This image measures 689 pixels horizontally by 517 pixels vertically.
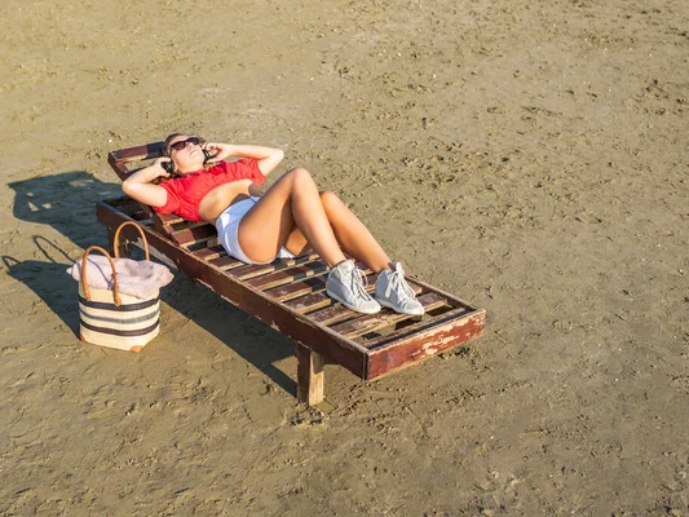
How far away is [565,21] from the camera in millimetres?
12306

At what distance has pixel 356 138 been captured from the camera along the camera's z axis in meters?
9.30

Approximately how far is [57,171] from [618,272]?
5.00 metres

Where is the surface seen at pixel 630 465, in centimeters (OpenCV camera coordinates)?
(148, 107, 481)

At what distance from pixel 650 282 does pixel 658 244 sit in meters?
0.71

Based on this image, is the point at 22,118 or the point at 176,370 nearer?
the point at 176,370

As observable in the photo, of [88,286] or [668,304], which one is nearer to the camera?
[88,286]

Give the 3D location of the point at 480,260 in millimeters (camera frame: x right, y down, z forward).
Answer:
(1026, 15, 7046)

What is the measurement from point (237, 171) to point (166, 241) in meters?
0.72

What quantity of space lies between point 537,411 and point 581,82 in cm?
640

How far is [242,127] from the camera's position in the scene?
9.48 meters

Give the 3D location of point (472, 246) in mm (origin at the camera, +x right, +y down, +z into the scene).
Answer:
(998, -96, 7265)

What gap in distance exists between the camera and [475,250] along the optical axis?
7.20 metres

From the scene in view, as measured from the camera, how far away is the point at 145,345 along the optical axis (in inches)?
227

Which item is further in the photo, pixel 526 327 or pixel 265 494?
pixel 526 327

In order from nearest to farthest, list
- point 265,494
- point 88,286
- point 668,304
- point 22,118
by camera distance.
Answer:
point 265,494
point 88,286
point 668,304
point 22,118

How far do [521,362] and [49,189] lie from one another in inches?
180

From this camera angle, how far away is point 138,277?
5.49 m

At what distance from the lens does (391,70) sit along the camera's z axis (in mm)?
10838

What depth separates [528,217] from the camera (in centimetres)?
777

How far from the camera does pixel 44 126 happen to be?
949 cm

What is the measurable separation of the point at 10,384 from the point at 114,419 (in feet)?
2.40

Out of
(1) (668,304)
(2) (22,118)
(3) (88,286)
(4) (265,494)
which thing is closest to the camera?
(4) (265,494)
